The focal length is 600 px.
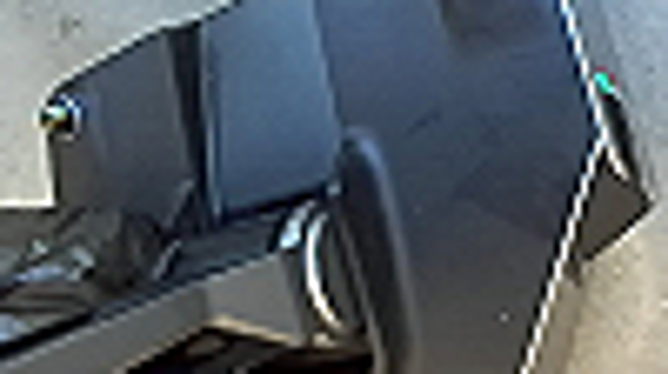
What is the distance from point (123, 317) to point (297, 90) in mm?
341

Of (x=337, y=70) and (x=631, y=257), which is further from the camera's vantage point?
(x=631, y=257)

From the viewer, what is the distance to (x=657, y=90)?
0.670 m

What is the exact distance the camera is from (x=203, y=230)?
631 millimetres

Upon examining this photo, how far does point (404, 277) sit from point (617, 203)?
19.2 centimetres

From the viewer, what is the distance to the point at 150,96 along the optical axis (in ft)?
2.253

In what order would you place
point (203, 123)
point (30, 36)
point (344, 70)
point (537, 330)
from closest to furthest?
point (537, 330)
point (344, 70)
point (203, 123)
point (30, 36)

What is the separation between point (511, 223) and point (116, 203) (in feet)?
1.464

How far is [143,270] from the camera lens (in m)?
0.513

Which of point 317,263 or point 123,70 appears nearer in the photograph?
point 317,263

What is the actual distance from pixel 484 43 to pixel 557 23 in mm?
62

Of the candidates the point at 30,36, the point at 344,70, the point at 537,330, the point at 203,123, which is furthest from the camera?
the point at 30,36

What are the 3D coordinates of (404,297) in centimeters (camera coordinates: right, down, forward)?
(6.2, 9.5, 52.8)

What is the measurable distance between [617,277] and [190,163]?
0.519 meters

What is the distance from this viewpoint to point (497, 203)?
19.13 inches

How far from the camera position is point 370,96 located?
54.1cm

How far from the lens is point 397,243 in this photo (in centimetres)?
52.9

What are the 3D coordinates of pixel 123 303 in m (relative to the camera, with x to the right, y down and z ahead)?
(-0.112, 0.063, 0.350)

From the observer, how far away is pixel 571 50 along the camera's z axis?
0.450 meters

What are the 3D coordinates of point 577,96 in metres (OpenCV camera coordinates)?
(0.191, -0.070, 0.451)

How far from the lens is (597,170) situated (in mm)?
448

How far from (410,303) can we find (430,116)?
0.163 metres

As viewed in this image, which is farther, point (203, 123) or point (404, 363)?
point (203, 123)
